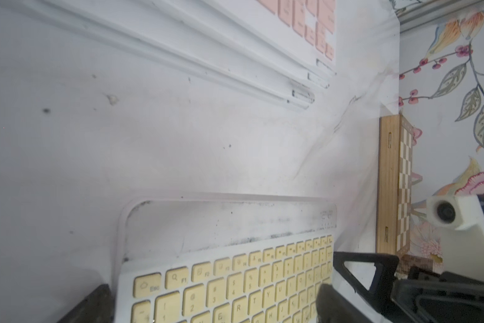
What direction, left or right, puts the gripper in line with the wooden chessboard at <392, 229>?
right

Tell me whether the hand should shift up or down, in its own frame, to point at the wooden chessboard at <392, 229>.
down

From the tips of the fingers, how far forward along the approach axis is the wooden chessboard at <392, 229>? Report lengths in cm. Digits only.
22.3

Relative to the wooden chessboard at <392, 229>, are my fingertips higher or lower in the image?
lower

